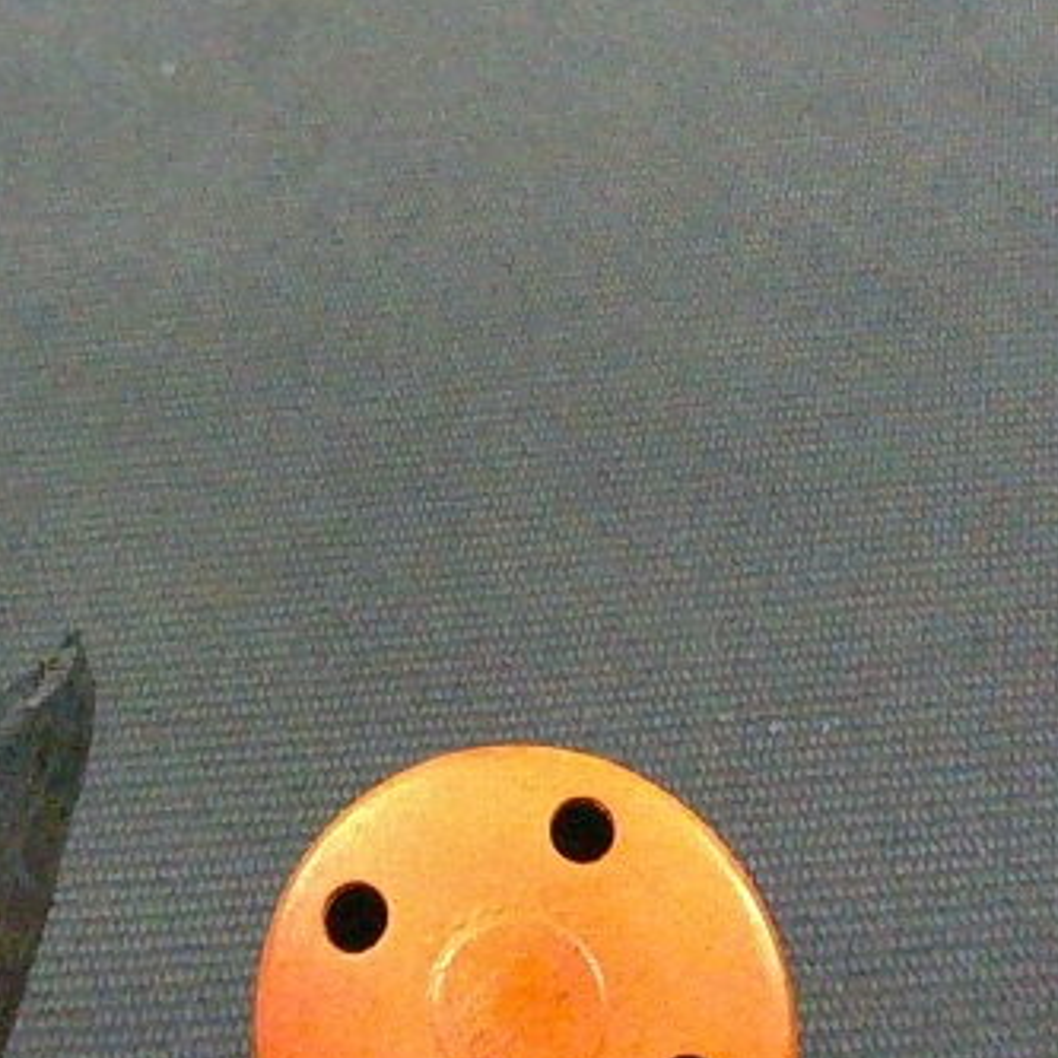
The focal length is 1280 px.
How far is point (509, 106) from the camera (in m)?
0.287
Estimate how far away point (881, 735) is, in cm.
19.7
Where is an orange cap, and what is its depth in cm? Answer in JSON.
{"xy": [522, 967], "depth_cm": 10.8}
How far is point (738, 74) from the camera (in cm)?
28.8
